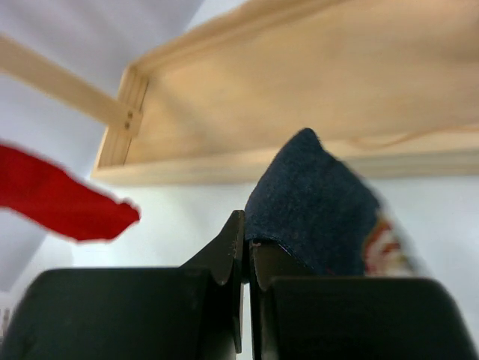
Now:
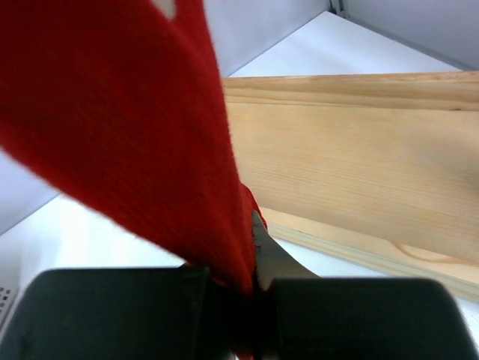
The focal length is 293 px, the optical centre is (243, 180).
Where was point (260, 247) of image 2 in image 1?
on the gripper
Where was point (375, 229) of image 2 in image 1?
[339, 136]
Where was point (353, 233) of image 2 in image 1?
hidden
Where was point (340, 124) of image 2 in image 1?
[285, 44]
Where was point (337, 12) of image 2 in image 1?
out of view
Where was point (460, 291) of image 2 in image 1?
[429, 167]
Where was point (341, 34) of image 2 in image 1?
out of view
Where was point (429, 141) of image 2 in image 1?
[376, 25]
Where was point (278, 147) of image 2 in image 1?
[232, 91]
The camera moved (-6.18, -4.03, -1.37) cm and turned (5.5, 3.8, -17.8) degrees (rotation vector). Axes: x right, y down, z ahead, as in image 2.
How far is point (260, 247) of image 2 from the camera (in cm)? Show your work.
Match in image 1: it moves with the camera, so can't triangulate
Estimated depth ≈ 9.6 cm
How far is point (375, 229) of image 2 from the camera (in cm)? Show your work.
Match in image 1: (339, 136)
Lens distortion: small
Without the rotation = (339, 136) rotated by (-5.5, -3.8, 17.8) degrees = (322, 192)
Shift in x = 322 - 375 = -53 px
Pixels from centre = 322 - 243 = 79 px
Depth = (focal length * move right - pixels from centre * move ahead) / shift = (293 * (-6.18) - 79 * (-1.37)) / (-53) = (-1810.74 - (-108.23)) / (-53) = -1702.51 / (-53) = 32.1 cm
